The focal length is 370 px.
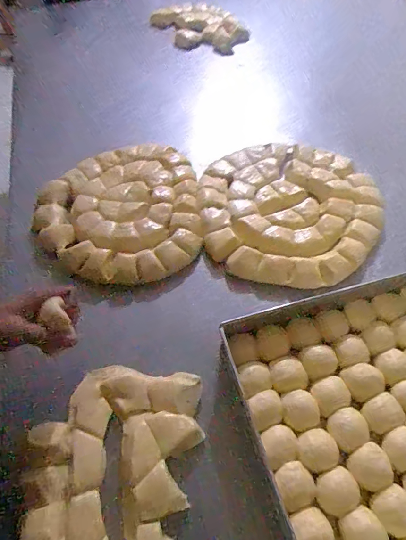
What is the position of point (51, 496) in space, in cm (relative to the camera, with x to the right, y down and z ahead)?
(-15.6, 23.4, 38.1)

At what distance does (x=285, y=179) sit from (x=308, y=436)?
42.4 cm

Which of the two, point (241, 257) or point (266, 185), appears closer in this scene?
point (241, 257)

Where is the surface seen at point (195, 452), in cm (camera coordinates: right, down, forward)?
(-0.8, 20.4, 41.2)

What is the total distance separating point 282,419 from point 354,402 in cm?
9.3

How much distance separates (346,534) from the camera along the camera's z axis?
36.6 centimetres

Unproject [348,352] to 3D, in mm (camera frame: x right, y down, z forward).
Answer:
(185, 106, 471)

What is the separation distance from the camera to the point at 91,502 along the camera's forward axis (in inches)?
15.11

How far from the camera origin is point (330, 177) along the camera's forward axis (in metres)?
0.65

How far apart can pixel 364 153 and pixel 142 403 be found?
1257 mm

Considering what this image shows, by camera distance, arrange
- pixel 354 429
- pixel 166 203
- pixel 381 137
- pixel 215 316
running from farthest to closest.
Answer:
pixel 381 137, pixel 166 203, pixel 215 316, pixel 354 429

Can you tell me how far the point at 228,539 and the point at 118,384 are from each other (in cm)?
20.2

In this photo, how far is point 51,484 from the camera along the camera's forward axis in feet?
1.27

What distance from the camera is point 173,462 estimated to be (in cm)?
40.6

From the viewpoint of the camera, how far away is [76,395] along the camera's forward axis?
0.44 metres

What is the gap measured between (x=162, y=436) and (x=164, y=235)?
28.7 cm

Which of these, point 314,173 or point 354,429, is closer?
point 354,429

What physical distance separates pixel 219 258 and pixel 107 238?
173 millimetres

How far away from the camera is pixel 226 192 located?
2.059ft

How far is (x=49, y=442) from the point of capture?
16.14 inches

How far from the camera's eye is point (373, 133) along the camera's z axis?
129.5 centimetres

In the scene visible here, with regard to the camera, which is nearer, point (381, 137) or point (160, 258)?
point (160, 258)

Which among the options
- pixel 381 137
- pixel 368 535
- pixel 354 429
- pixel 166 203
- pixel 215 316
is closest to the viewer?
pixel 368 535
